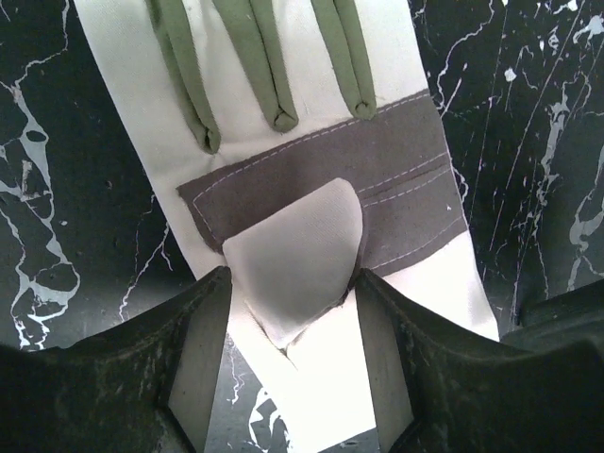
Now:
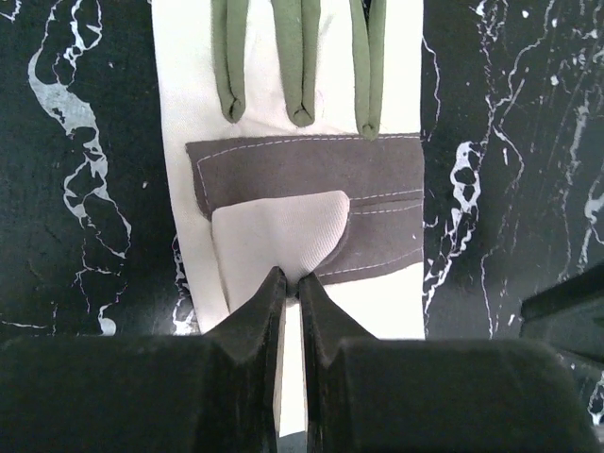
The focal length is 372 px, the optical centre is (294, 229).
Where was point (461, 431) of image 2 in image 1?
on the gripper
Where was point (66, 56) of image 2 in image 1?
out of view
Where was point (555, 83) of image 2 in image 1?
[512, 78]
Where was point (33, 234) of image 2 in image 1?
out of view
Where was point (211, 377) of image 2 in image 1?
on the gripper
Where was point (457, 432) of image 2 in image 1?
on the gripper
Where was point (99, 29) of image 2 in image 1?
out of view
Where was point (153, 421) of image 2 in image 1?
on the gripper
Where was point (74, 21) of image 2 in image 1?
out of view
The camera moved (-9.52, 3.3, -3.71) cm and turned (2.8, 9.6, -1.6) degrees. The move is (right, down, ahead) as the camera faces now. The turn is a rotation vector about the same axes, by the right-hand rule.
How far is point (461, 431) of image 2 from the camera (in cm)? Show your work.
Match in image 1: it moves with the camera, so can't triangulate
Depth ≈ 2.9 cm
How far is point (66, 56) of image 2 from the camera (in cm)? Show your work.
Match in image 1: out of view, so can't triangulate
Depth ≈ 15.1 cm
